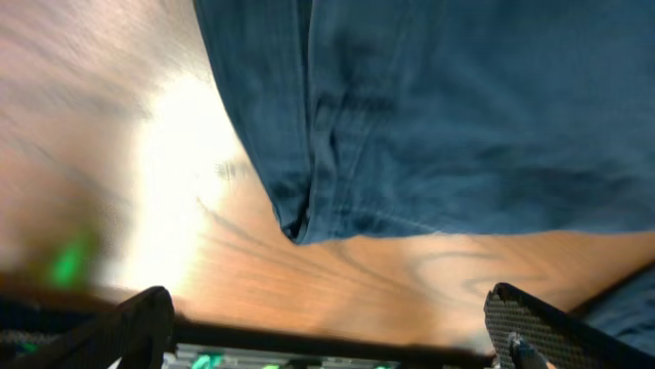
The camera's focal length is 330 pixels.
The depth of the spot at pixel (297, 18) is 135mm.
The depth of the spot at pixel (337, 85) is 160mm.
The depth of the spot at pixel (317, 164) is 192mm.
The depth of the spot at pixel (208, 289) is 267mm.
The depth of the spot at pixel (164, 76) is 142mm.
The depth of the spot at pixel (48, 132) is 151mm.
